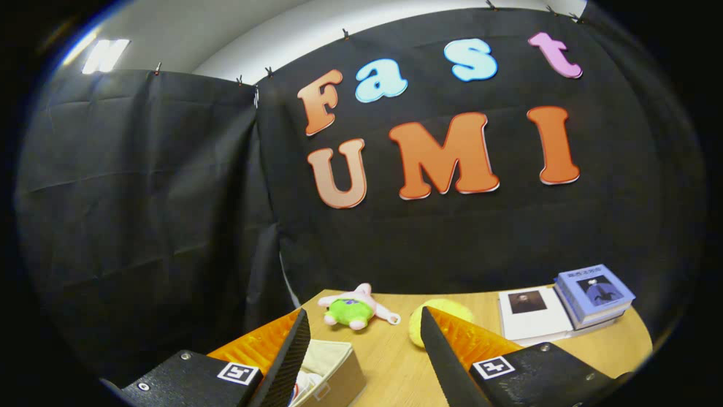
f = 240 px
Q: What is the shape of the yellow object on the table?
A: Rounded, like a ball
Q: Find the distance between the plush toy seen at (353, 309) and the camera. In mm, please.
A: ~620mm
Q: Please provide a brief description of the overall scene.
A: A wooden table holding several items stands in front of black curtains, on which large colourful letters spell "Fast UMI". Two dark gripper fingers with orange inner surfaces and small black-and-white markers extend into the view from below. A light fixture is visible on the ceiling at the upper left.
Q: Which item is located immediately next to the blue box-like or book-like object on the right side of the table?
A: A white item with a dark picture
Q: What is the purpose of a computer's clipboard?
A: It temporarily stores copied or cut data so that the data can be pasted elsewhere.
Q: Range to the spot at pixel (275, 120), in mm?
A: ~1287mm
